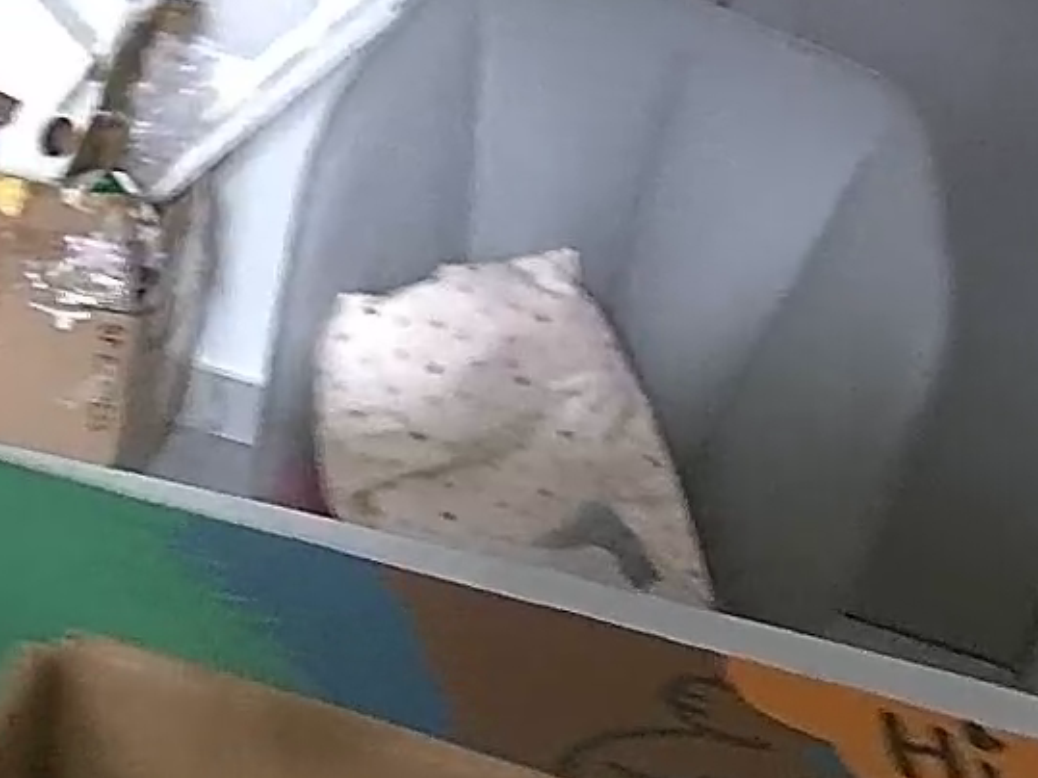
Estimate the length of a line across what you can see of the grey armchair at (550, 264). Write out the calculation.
Real span ≈ 46.6 cm
Edges: (299, 202), (940, 361)
Apparent span = √((940 - 299)² + (361 - 202)²) = 660 px
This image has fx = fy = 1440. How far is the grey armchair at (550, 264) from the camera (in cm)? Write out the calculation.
Distance = focal length · real span / apparent span = 1440 · 46.6 / 660 = 101.7 cm
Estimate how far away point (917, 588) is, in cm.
212.8
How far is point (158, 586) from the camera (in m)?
0.481
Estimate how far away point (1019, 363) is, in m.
1.925
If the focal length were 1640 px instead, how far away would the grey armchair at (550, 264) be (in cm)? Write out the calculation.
Distance = focal length · real span / apparent span = 1640 · 46.6 / 660 = 115.8 cm
